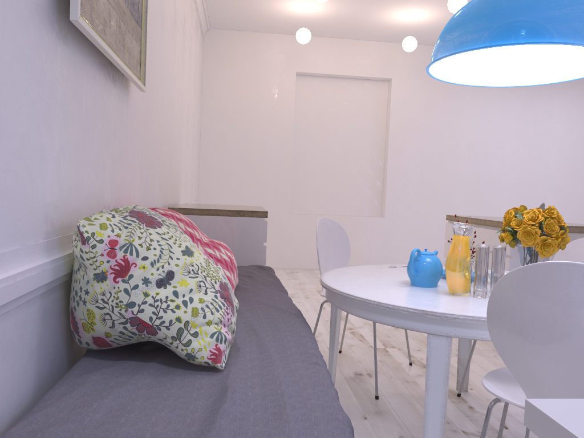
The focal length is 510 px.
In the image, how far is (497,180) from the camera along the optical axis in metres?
6.68

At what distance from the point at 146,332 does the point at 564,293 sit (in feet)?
3.46

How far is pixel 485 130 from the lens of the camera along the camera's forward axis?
261 inches

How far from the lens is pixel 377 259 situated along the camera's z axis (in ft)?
21.6

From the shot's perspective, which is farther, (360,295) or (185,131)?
(185,131)

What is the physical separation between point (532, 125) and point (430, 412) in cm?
606

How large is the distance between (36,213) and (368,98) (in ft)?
18.9

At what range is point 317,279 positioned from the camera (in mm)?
5718

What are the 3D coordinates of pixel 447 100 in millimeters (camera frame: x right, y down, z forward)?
(2012, -1539, 6547)

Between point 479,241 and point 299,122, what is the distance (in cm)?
340

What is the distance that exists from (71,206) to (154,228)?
27 centimetres

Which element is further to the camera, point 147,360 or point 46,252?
point 147,360

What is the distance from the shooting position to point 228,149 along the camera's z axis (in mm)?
6290

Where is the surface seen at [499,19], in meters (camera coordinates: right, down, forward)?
(0.59, -0.57, 1.44)

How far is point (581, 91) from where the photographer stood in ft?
22.1

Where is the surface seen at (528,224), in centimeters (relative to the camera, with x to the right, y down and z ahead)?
(83, 2, 178)

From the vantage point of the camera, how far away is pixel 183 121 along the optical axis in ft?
14.5

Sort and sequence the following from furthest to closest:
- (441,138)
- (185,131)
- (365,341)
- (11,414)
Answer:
(441,138) → (185,131) → (365,341) → (11,414)

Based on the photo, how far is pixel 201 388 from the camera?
126cm

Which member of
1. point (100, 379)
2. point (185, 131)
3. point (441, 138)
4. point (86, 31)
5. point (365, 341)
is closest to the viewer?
point (100, 379)

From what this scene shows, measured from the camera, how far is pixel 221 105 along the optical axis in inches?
246

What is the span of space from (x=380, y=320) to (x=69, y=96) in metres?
1.19

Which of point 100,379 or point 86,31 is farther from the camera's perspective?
point 86,31
